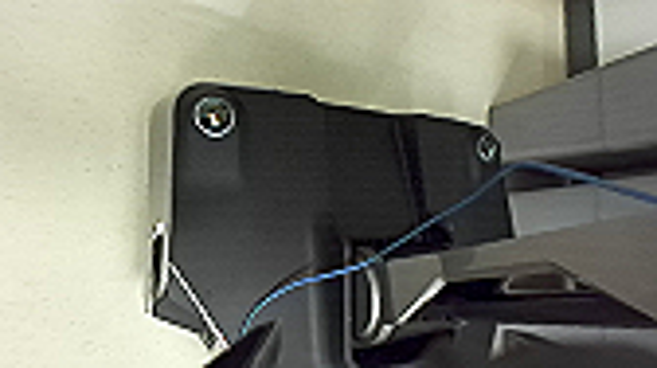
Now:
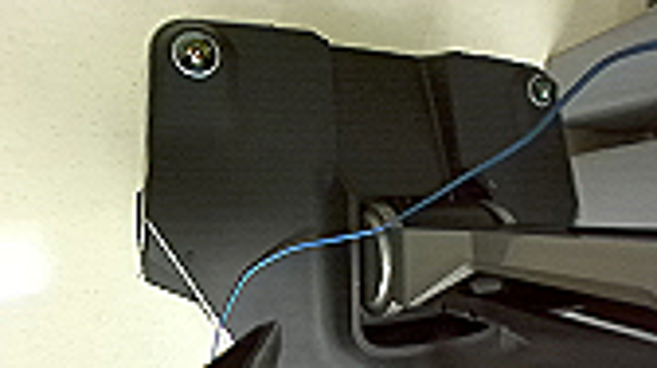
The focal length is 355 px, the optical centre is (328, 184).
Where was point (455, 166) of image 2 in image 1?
[422, 212]
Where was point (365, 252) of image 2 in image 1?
[358, 289]
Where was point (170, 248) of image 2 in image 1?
[189, 288]
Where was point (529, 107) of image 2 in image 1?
[479, 162]
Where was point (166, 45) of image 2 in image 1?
[188, 107]
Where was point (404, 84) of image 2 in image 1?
[381, 138]
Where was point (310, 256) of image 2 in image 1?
[309, 291]
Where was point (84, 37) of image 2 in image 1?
[81, 75]
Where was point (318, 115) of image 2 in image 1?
[315, 169]
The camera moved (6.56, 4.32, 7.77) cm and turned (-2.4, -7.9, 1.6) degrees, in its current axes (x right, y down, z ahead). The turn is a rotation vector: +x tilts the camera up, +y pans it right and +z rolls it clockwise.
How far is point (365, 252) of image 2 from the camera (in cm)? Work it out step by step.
Same point in image 1: (358, 289)
Lens distortion: small
Corrected for the turn = (358, 289) rotated by (2.4, 7.9, -1.6) degrees = (410, 274)
Shift in x = 410 - 365 = 45 px
Pixels from centre = 410 - 328 = 82 px
Depth = (focal length · move right - pixels from centre · move ahead) / shift = (355 · 6.56 - 82 · 7.77) / 45 = (2328.8 - 637.14) / 45 = 1691.66 / 45 = 37.6 cm
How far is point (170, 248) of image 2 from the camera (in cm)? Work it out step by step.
Same point in image 1: (189, 288)
Lens distortion: small
Corrected for the turn = (189, 288) rotated by (2.4, 7.9, -1.6) degrees = (247, 271)
Shift in x = 247 - 170 = 77 px
Pixels from centre = 247 - 328 = -81 px
Depth = (focal length · move right - pixels from centre · move ahead) / shift = (355 · 6.56 - (-81) · 7.77) / 77 = (2328.8 - (-629.37)) / 77 = 2958.17 / 77 = 38.4 cm
